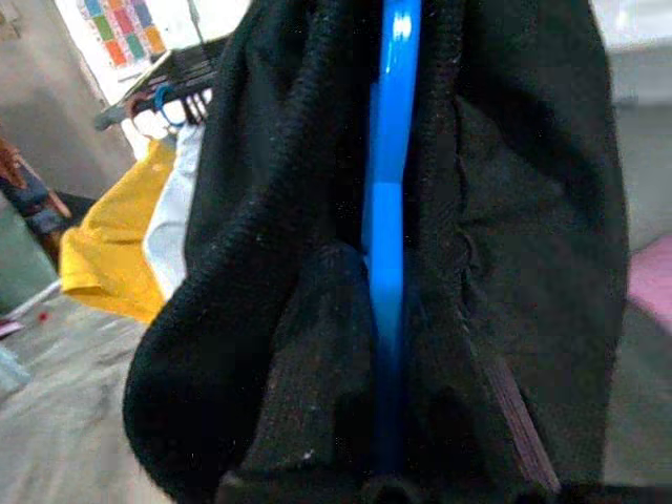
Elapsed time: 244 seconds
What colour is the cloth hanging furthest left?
Yellow.

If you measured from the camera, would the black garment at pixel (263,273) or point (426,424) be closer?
Point (426,424).

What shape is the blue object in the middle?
It is long and narrow, like a strip.

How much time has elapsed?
244 seconds have elapsed.

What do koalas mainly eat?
Eucalyptus leaves.

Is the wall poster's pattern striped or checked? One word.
Checked

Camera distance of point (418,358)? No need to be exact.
6 cm.

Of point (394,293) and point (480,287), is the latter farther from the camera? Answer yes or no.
Yes.

